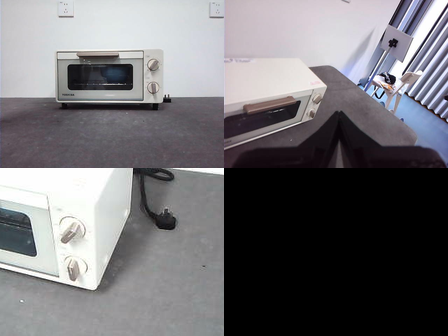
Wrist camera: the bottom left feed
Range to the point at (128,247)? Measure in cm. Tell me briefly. In this image, the depth of the point at (128,247) is roughly 70.6 centimetres.
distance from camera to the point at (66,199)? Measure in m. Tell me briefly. The camera sees the point at (66,199) at a depth of 0.480 metres.
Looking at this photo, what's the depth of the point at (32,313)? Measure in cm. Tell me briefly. Along the camera's viewing axis, the point at (32,313) is 59.3 centimetres out.
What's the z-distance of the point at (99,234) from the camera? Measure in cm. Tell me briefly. From the viewpoint of this photo, the point at (99,234) is 53.6 centimetres away.
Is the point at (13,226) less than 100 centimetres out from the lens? Yes.
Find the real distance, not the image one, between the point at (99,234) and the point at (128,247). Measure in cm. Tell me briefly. The estimated distance from the point at (128,247) to the point at (99,234) is 17.6 centimetres.
